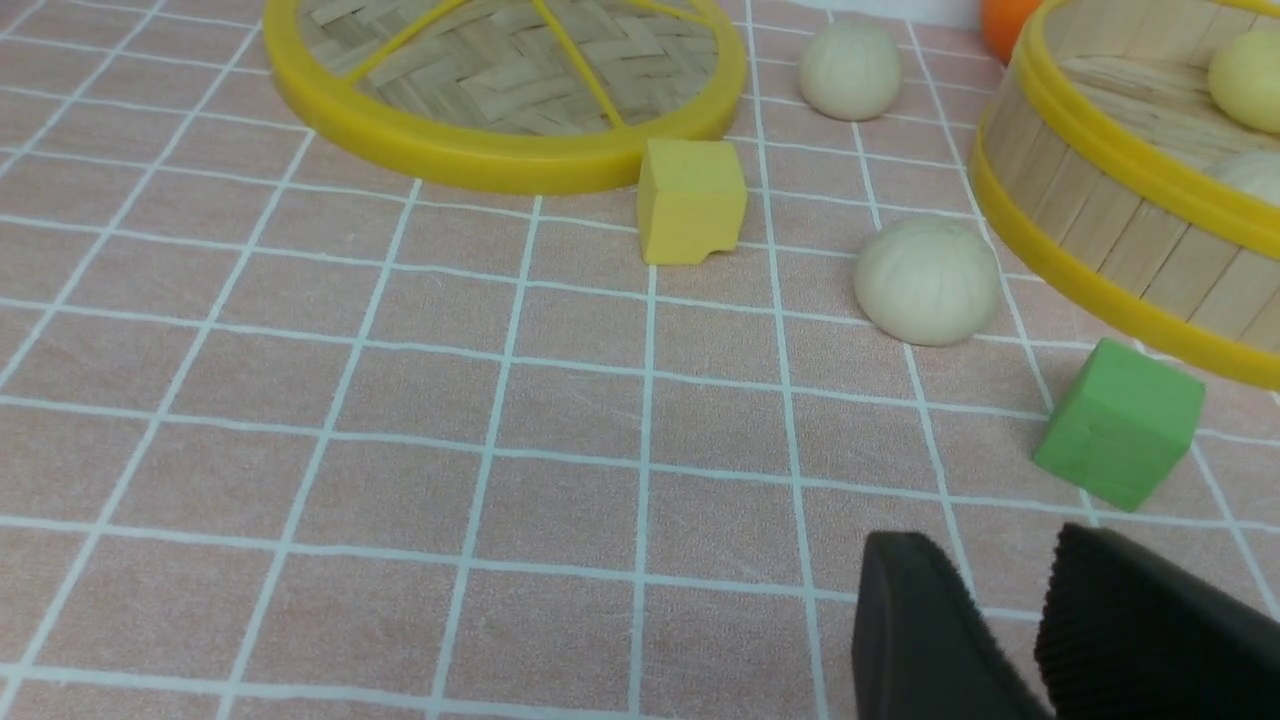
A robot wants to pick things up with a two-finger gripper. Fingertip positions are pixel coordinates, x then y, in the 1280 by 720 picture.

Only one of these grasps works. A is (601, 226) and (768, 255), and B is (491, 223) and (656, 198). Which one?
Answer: A

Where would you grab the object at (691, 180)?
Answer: [[611, 216], [754, 225]]

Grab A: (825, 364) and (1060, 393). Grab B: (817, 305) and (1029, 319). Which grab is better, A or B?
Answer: B

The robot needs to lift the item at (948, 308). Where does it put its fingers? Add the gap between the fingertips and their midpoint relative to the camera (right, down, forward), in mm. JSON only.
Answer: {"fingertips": [[827, 261], [1014, 339]], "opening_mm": 75, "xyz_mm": [105, -28, 346]}

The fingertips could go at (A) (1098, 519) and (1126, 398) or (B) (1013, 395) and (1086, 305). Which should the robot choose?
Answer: A

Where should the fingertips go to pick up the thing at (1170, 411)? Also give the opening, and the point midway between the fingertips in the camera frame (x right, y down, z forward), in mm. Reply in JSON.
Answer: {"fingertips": [[1015, 407], [1185, 490]], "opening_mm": 57, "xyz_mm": [151, 25, 302]}

